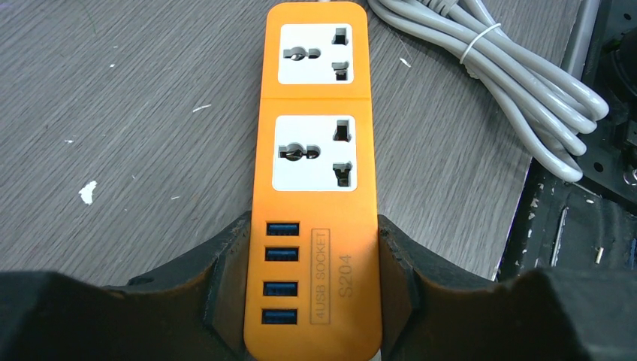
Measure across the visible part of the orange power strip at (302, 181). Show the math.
Physical size ~ 4.8 cm
Endpoints: (255, 181), (375, 181)
Size in the image = 375 - 255 = 120 px
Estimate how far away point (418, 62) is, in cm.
20.2
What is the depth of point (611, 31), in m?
0.231
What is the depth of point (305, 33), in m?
0.152
